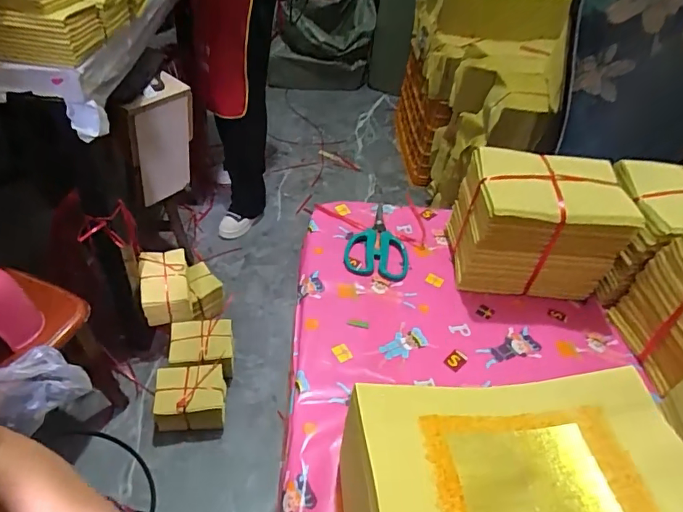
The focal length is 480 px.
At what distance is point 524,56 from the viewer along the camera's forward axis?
1.438 m

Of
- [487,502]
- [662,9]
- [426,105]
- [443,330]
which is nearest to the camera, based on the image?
[487,502]

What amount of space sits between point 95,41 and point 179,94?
1.040 ft

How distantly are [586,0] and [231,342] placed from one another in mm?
1121

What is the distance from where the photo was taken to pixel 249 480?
1.153 metres

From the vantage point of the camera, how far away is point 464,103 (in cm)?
159.8

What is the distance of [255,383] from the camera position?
4.331 ft

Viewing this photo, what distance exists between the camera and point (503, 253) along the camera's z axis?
0.570 m

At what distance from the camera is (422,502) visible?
314mm

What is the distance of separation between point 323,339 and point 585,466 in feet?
0.901

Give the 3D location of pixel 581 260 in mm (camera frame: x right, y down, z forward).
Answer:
(275, 5, 579)

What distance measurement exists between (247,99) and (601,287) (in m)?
1.310

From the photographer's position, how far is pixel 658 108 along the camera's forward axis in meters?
1.187

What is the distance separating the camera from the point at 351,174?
1.925m

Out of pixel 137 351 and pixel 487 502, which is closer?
pixel 487 502

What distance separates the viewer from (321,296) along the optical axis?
58.3 cm

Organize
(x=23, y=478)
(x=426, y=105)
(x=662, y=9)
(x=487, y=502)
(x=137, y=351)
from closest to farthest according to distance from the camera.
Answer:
(x=23, y=478) → (x=487, y=502) → (x=662, y=9) → (x=137, y=351) → (x=426, y=105)

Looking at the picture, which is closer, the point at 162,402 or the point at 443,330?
the point at 443,330

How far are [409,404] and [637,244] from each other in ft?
1.163

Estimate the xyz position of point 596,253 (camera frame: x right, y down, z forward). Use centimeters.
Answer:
(28.6, -0.3, 56.7)

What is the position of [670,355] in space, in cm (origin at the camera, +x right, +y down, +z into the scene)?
(35.1, 10.7, 54.6)

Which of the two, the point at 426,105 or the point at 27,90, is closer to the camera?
the point at 27,90

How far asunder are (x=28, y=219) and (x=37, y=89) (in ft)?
4.102
